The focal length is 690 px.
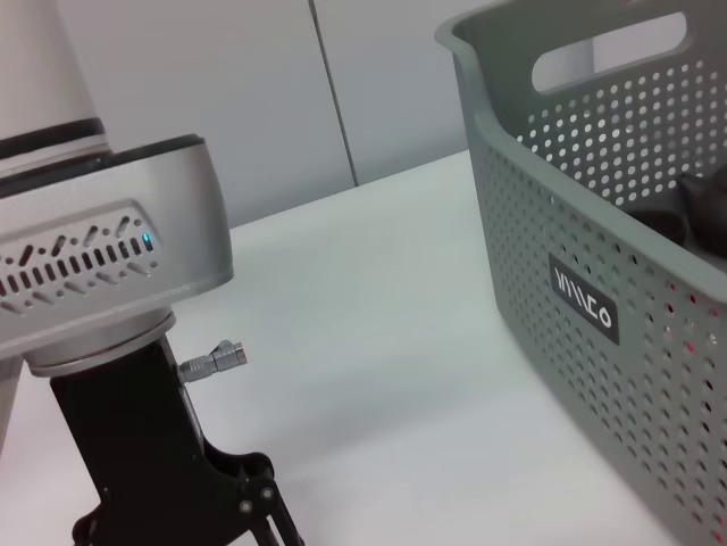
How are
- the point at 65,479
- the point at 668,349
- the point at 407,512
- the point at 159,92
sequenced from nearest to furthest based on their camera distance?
the point at 668,349 < the point at 407,512 < the point at 65,479 < the point at 159,92

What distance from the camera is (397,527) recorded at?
0.342 metres

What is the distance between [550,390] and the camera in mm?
395

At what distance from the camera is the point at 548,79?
2.357 ft

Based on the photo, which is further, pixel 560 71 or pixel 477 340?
pixel 560 71

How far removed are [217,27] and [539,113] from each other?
1.046 ft

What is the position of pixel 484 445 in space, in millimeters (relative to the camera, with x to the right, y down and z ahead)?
(62, 91, 373)

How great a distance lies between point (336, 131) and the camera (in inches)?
26.77

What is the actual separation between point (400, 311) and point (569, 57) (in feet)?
1.248

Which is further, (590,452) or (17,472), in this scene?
(17,472)

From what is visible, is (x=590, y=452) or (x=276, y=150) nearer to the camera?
(x=590, y=452)

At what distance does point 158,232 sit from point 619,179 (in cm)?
35.8

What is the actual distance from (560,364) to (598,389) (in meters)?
0.037

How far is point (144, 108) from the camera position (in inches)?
24.58

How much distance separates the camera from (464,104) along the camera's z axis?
1.213 feet

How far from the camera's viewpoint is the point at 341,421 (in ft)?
1.352

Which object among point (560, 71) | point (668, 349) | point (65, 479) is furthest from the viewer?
point (560, 71)

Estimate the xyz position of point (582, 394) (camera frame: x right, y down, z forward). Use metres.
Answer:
(0.104, 0.057, 0.339)

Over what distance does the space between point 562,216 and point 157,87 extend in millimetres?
451

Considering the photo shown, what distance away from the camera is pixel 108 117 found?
621mm

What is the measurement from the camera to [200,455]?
253 millimetres

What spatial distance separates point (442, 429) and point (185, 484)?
0.174m

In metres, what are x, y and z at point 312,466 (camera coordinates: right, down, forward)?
(-0.032, 0.107, 0.387)
